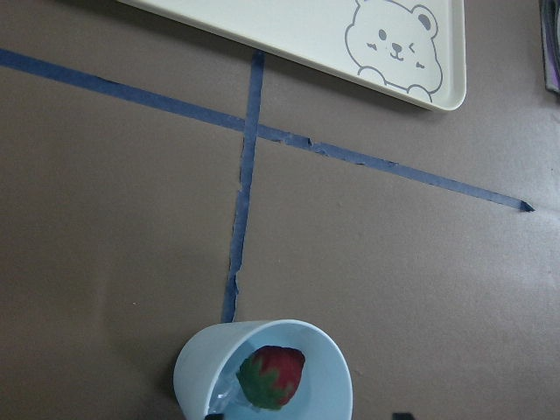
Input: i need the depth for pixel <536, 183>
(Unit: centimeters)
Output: 43.8 cm.
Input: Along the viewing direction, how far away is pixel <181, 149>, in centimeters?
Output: 26.4 cm.
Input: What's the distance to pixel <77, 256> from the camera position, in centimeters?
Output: 22.8 cm.
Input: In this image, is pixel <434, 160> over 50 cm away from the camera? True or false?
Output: False.
